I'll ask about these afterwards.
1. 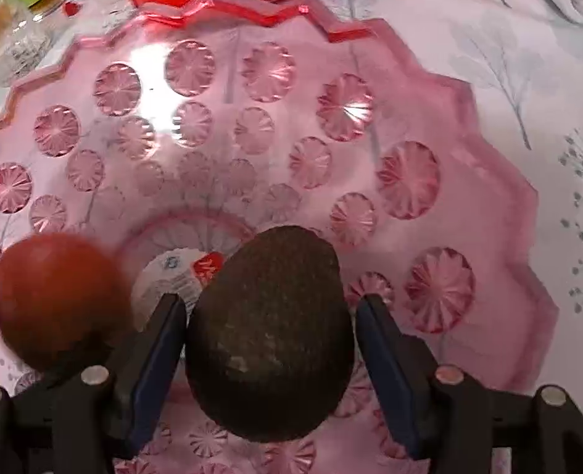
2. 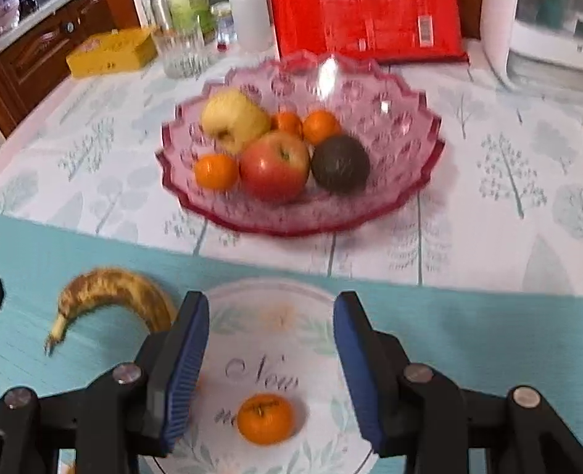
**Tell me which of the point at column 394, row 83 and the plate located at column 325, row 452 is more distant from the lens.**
point at column 394, row 83

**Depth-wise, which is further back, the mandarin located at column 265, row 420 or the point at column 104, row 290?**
point at column 104, row 290

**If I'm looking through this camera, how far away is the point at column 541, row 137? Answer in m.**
0.406

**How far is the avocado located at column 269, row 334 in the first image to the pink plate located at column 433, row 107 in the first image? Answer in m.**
0.097

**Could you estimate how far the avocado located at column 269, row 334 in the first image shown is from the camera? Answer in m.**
0.105

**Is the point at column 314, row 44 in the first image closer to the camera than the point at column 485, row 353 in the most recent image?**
Yes

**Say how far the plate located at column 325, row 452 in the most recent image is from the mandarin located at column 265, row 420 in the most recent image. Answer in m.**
0.056

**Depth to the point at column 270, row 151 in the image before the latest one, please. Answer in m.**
0.179

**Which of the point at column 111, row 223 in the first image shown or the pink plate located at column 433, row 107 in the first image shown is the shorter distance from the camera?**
pink plate located at column 433, row 107 in the first image shown

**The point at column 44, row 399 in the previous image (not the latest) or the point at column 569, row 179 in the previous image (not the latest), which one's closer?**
point at column 44, row 399 in the previous image (not the latest)

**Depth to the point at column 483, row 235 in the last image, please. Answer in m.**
0.337

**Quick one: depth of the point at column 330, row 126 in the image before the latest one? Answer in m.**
0.160

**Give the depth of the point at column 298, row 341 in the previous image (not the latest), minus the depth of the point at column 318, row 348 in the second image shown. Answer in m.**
-0.188

